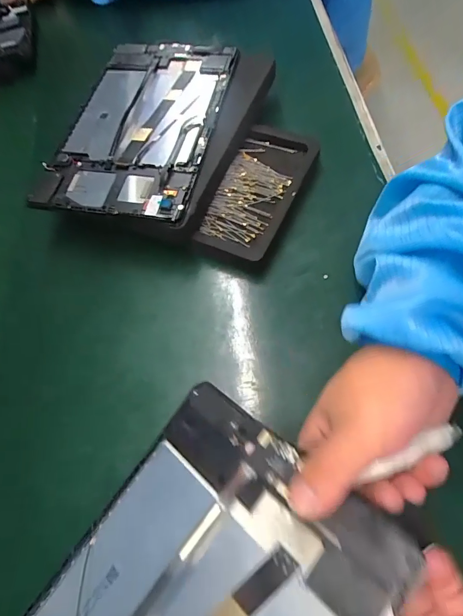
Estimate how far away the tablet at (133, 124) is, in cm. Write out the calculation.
Opposite edges: (29, 204), (237, 50)
Actual span ≈ 26.2 cm
Span in the image = √((237 − 29)² + (204 − 50)²) = 259 px
Focal length ≈ 370 px
Depth = focal length × actual span ÷ span in the image = 370 × 26.2 ÷ 259 = 37.4 cm
